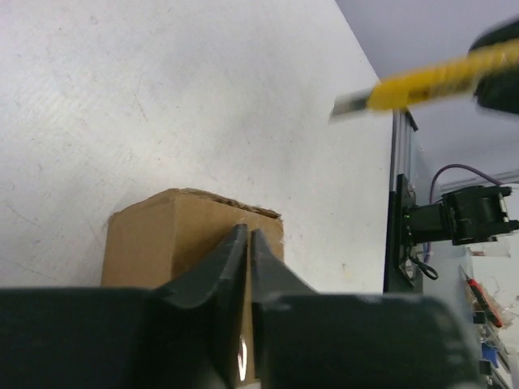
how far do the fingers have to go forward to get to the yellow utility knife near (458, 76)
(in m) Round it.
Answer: 0.04 meters
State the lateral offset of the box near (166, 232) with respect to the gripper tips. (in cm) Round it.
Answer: 3 centimeters left
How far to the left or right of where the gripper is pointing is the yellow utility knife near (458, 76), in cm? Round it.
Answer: 9 centimeters right
